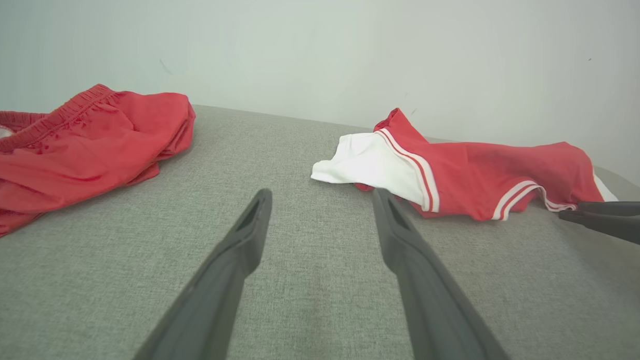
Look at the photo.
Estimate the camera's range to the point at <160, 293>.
0.160 m
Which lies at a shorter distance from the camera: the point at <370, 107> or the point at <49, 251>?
The point at <49, 251>
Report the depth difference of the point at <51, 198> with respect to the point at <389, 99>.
-0.410 m
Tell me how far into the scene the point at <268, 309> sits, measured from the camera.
0.163 m
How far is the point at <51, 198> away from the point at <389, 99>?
0.596 m
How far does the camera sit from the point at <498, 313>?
0.183 m
